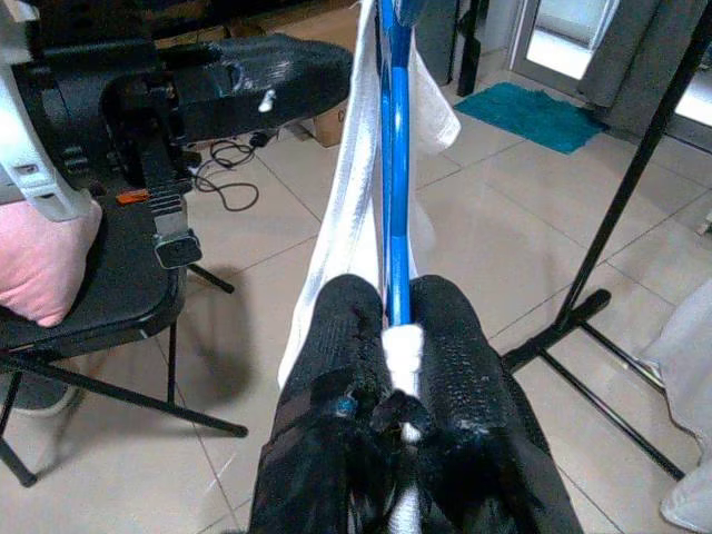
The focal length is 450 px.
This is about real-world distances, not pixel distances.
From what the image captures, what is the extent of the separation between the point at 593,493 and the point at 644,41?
1235 mm

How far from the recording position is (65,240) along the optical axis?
703 mm

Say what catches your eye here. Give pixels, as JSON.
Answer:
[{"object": "hanger bar", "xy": [392, 167]}]

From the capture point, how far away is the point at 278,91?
153mm

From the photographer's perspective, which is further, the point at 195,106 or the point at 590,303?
the point at 590,303

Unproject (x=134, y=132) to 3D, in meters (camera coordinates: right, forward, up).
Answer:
(-0.071, 0.142, 0.042)

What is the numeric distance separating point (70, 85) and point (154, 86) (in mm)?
22

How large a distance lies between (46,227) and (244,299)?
54.2 centimetres

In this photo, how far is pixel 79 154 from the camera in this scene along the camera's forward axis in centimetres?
13.7

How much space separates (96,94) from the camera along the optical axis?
0.132 meters

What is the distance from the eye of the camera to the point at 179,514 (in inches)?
33.19

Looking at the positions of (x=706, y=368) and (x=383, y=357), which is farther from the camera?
(x=706, y=368)

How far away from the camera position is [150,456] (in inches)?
36.21

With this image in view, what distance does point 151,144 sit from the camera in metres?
0.146

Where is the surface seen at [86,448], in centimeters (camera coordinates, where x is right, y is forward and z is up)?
(-57.3, 94.4, -39.2)

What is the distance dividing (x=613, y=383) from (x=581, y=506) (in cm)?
26.8

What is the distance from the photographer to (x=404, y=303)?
85 millimetres

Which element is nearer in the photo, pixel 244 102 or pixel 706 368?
pixel 244 102
